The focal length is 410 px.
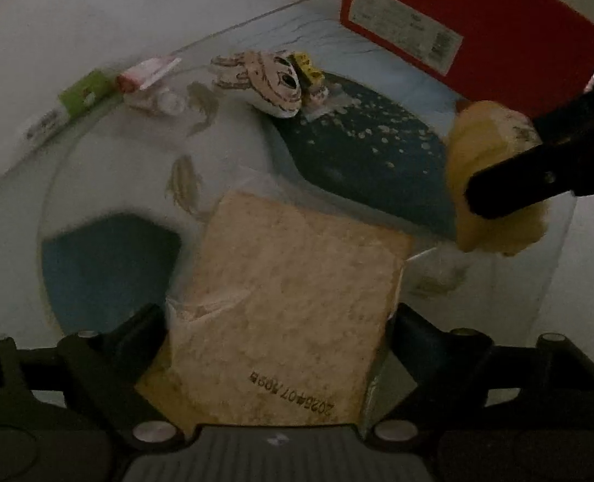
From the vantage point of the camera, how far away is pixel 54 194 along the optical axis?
0.630 feet

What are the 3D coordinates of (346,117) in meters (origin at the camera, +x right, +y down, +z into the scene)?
(0.032, -0.078, 0.252)

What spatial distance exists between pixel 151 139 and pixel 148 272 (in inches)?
3.40

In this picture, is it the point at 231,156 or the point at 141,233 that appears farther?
the point at 231,156

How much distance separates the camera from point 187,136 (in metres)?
0.225

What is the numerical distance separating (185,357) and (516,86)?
0.274m

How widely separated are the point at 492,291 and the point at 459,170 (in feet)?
0.239

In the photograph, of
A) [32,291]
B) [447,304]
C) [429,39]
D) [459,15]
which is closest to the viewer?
[32,291]

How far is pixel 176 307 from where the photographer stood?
0.139 m

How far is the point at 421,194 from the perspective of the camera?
0.226m

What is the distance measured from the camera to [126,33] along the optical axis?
0.280 metres

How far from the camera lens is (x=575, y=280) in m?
0.209

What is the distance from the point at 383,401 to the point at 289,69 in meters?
0.190

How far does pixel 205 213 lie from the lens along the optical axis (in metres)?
0.200

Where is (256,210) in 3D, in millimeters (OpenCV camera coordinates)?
(-16, -12, 161)

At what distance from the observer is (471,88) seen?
27.9cm

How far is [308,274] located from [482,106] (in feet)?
0.371

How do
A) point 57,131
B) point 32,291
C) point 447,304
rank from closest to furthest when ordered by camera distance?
point 32,291, point 447,304, point 57,131

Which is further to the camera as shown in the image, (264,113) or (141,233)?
(264,113)

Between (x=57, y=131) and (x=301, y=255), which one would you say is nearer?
(x=301, y=255)

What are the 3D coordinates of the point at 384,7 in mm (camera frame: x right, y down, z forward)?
(71, -182, 282)

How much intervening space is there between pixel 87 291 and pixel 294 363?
10.2cm

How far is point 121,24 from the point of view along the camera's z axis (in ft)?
0.941
